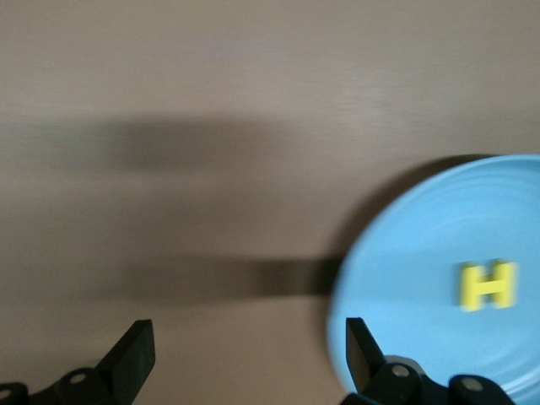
Input: How far does the point at (x=245, y=126) lie from the point of view of this shot, in cm?
Output: 19.2
Input: How far does the camera sit from the point at (x=18, y=105), in cm?
Output: 18.7
Input: How far does the point at (x=16, y=50) lie from the point of view of this shot, in cm?
Output: 18.0
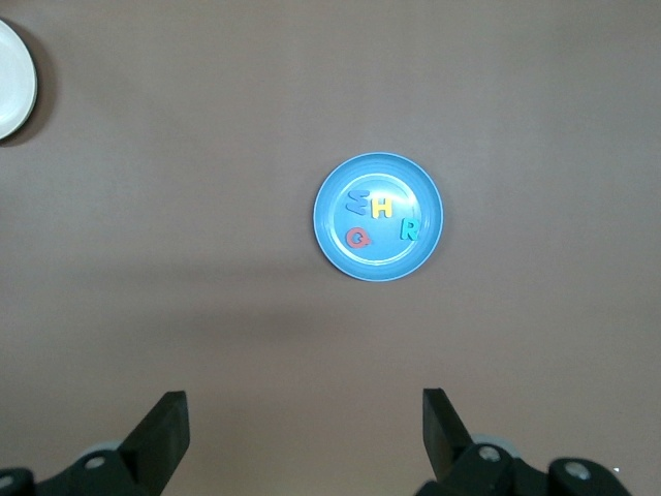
Input: How far does the point at (x=547, y=267) lie from the point of view of this shot, in cm?
Output: 63.6
Input: How far does the camera sit from the point at (x=16, y=141), in cm?
Output: 63.9
Input: How far does the point at (x=165, y=47) lie from the point of view of this shot, in cm?
Output: 61.9
